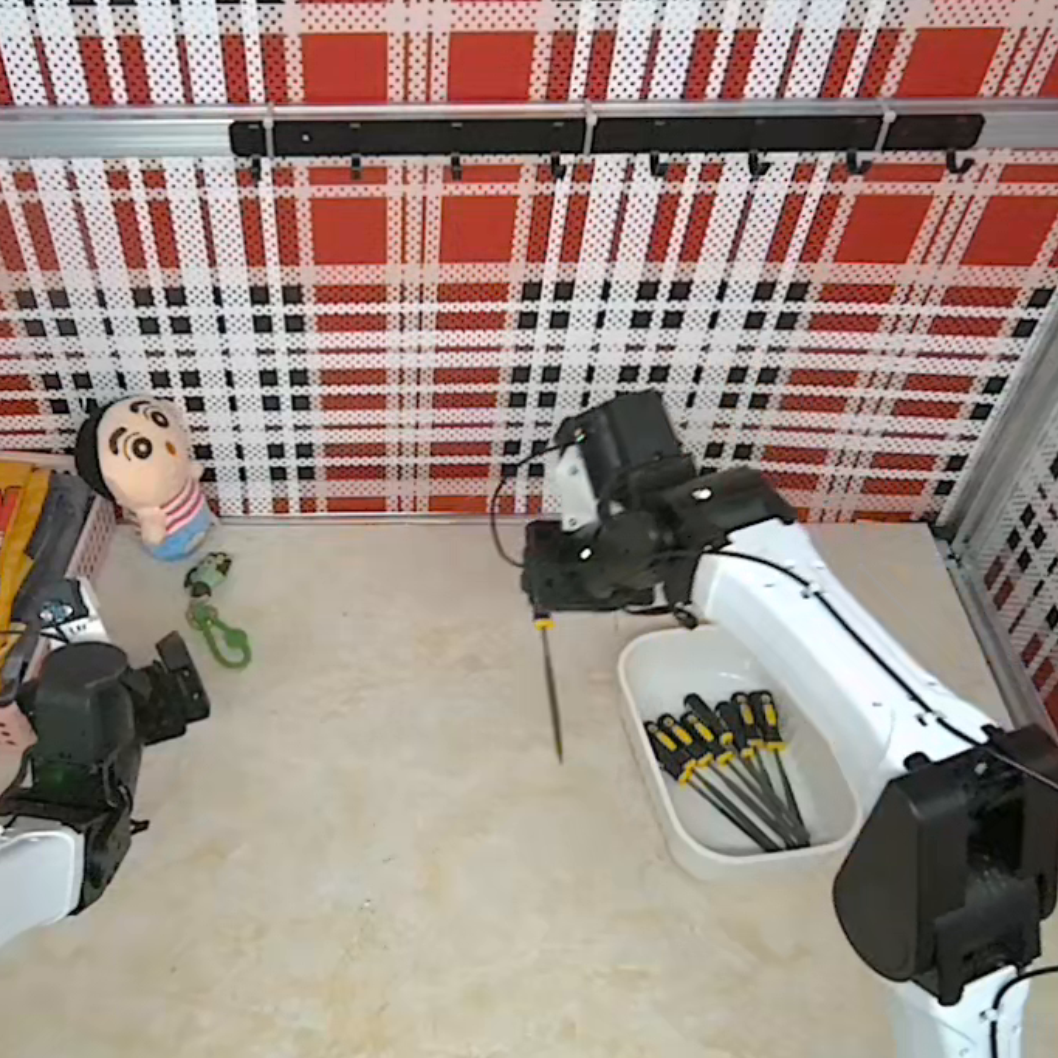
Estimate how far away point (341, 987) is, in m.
0.915
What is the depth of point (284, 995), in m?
0.909
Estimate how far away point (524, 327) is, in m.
1.106
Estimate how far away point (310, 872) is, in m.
0.976
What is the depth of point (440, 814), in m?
1.020
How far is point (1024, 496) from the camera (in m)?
1.182
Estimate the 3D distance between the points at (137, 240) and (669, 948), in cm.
76.9
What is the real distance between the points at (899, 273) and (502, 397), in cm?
38.7
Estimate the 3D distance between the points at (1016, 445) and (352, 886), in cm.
80.2
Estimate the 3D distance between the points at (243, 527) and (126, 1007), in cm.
56.2
